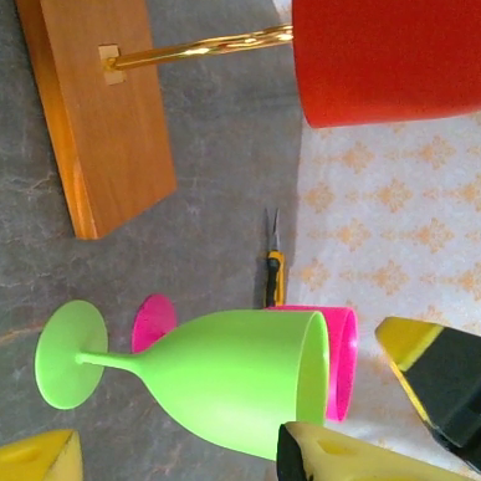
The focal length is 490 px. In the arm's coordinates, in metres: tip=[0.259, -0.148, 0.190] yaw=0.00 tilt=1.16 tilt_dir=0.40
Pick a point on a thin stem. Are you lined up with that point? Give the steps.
Thin stem: at (276, 36)
Going straight down, the gripper lands: left of the picture
Gap right in the picture ≈ 0.219 m
Gap up in the picture ≈ 0.156 m
Picture right, in the arm's axes = (cos(yaw), sin(yaw)) = (cos(0.00), sin(0.00)) = (1.000, 0.000)
Picture up, in the arm's axes = (-sin(yaw), cos(yaw)) = (0.000, 1.000)
Move = gap right * picture right + gap up * picture up = 0.219 * (1.000, 0.000) + 0.156 * (0.000, 1.000) = (0.219, 0.156) m
New position = tip + move = (0.259, -0.148) + (0.219, 0.156) = (0.478, 0.008) m
Distance to move = sqrt(0.219^2 + 0.156^2) = 0.269 m
Lined up (within 0.02 m)? 0.269 >= 0.02, so no
